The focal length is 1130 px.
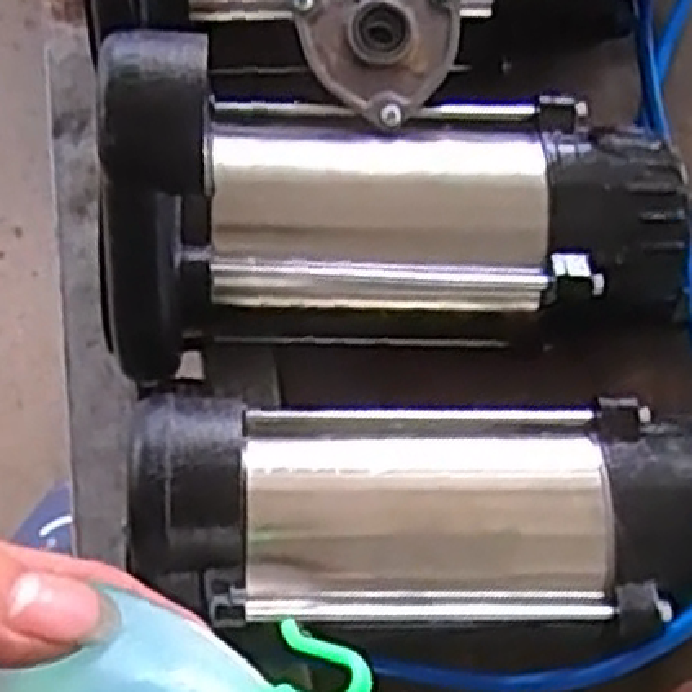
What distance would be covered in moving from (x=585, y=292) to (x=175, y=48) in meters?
0.183

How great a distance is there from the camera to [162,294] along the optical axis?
413 millimetres

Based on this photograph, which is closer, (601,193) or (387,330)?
(601,193)

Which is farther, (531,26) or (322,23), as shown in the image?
(531,26)

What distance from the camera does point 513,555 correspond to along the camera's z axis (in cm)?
43.4

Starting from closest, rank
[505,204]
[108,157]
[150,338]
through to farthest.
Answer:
1. [108,157]
2. [150,338]
3. [505,204]

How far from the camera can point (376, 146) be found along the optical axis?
0.454m

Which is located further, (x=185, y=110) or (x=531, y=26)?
(x=531, y=26)

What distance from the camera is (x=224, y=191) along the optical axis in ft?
1.457

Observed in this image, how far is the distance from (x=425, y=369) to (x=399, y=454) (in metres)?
0.089

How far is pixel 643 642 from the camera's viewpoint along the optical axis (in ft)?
1.359

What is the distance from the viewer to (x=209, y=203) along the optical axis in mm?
432

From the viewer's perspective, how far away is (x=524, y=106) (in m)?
0.463

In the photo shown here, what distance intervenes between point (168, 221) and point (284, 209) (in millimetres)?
66

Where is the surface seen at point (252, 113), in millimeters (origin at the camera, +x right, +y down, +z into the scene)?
(-38, -95, 455)

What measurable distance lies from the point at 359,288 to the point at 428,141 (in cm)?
6.7

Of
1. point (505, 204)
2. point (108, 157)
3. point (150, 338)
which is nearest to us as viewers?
point (108, 157)

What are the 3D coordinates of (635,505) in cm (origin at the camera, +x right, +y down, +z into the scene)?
(10.8, 5.9, 42.9)

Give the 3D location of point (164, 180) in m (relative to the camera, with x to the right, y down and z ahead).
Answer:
(-0.063, -0.058, 0.388)

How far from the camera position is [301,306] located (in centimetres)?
46.0

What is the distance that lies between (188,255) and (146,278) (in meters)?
0.023

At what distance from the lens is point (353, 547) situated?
430 millimetres

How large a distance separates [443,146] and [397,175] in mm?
23
